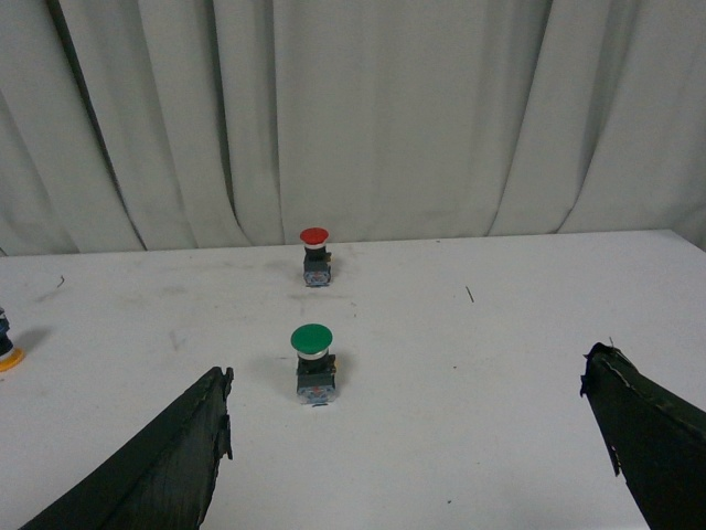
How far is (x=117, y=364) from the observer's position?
490 mm

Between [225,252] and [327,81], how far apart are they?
31.0 cm

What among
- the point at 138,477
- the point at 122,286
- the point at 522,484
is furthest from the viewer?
the point at 122,286

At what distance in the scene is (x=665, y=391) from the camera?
0.270 feet

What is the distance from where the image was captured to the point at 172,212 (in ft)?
2.211

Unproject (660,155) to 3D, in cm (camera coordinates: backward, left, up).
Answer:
(-63.1, -44.4, 16.7)

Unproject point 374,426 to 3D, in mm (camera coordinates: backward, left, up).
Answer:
(-406, -19, -145)

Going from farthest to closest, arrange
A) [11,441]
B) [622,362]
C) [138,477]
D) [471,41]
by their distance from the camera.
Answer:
[471,41]
[11,441]
[622,362]
[138,477]

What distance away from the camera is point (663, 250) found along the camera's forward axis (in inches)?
26.38

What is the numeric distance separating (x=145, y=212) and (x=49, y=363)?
0.871 feet

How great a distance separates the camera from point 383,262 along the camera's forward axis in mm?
663

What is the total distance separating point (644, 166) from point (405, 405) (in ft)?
1.702

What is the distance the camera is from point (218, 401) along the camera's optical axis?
9.5 cm

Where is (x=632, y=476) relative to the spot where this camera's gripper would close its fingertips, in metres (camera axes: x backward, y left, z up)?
(0.014, -0.048, -0.019)

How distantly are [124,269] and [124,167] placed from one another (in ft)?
0.509

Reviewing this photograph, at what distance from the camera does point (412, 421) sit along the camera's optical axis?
1.349 feet

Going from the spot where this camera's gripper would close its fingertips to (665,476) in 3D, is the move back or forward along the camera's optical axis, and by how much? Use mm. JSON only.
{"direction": "back", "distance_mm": 23}

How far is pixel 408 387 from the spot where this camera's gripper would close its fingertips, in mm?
364

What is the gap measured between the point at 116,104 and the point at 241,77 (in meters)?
0.171

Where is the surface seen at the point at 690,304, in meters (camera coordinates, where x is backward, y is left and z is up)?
(-0.554, -0.428, -0.043)

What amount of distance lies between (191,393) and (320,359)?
32.3 cm

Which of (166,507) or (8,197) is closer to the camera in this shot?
(166,507)

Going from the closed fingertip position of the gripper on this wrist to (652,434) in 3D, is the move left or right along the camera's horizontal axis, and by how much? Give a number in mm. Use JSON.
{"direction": "right", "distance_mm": 47}

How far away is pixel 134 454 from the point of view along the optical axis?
0.071 meters

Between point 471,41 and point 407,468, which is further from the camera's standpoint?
point 471,41

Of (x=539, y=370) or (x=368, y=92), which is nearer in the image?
(x=539, y=370)

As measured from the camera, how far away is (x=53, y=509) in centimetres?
6.2
